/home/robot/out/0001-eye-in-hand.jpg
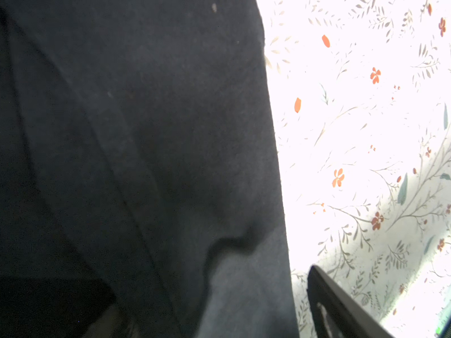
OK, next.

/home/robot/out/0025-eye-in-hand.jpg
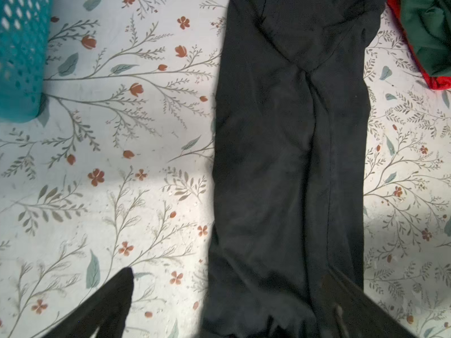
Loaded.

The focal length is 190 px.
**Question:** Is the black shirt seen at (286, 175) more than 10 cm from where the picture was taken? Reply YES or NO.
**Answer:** YES

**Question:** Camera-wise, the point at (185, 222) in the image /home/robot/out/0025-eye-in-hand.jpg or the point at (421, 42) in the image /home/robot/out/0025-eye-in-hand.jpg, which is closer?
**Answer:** the point at (185, 222) in the image /home/robot/out/0025-eye-in-hand.jpg

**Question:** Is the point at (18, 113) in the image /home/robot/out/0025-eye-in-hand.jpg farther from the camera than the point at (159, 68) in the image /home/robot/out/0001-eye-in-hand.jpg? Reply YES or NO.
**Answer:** YES

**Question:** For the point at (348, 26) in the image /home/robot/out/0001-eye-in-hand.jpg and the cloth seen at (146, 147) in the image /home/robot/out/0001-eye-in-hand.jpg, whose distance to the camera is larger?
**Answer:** the point at (348, 26) in the image /home/robot/out/0001-eye-in-hand.jpg

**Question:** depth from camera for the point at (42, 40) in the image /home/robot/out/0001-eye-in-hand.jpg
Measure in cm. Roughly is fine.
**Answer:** 7 cm

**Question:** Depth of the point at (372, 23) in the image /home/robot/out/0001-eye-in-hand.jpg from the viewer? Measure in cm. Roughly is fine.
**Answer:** 15 cm

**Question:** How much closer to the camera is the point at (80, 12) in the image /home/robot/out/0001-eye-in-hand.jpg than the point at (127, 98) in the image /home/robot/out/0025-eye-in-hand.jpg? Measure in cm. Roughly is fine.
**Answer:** 16 cm

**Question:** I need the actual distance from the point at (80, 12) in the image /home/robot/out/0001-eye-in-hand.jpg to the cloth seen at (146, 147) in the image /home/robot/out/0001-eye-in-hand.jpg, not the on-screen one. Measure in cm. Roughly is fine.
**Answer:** 5 cm

